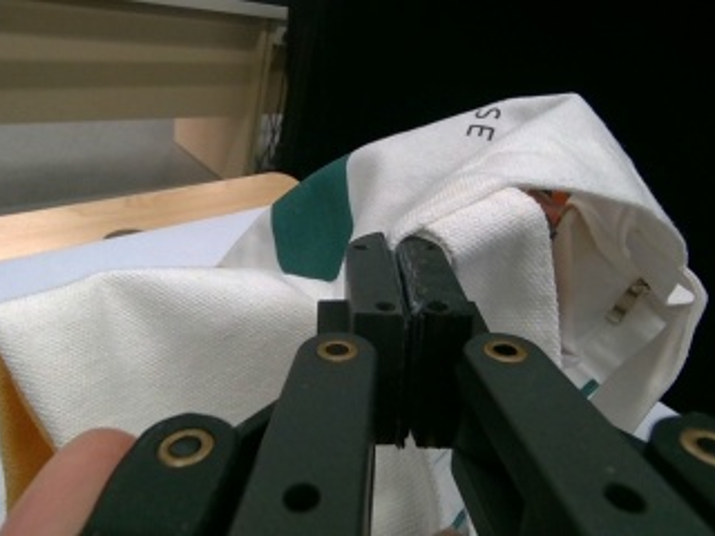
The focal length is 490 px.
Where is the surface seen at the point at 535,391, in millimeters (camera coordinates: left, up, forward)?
(-24, -17, 66)

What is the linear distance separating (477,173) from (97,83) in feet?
5.127

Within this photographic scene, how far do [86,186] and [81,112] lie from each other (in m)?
0.438

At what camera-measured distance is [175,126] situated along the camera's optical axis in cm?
225.1

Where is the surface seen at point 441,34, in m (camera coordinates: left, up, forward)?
(-0.208, 0.584, 1.216)

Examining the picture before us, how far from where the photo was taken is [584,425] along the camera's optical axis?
0.060m

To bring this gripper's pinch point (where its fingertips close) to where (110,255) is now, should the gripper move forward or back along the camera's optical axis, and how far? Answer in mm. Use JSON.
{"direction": "forward", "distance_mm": 275}

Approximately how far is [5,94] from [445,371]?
1.567 meters

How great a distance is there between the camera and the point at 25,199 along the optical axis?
5.252 ft

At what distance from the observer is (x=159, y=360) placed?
12.4 cm

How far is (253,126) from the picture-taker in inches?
73.65

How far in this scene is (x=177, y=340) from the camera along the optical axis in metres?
0.128

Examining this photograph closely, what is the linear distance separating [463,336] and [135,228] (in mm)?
442

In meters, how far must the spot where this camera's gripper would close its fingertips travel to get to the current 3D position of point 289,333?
0.040

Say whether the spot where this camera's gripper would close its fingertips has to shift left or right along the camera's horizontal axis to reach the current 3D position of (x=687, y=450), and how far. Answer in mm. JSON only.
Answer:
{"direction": "right", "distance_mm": 33}

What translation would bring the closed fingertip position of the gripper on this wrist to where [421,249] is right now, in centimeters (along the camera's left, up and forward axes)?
(-0.9, 0.6, 0.3)

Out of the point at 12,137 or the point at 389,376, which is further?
the point at 12,137

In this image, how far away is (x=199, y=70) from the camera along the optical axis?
5.233ft

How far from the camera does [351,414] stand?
0.062 m

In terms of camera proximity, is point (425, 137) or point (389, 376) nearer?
point (389, 376)

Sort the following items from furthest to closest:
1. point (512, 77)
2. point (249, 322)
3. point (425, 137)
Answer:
1. point (512, 77)
2. point (425, 137)
3. point (249, 322)

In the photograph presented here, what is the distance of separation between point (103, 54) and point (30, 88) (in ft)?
0.717

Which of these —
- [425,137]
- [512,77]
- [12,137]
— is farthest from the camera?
[12,137]

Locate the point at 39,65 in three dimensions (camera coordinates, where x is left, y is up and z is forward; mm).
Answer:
(849, 539, 1255)

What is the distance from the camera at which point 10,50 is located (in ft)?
3.909

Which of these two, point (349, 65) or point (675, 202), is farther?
point (349, 65)

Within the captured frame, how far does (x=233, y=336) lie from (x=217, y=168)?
82.54 inches
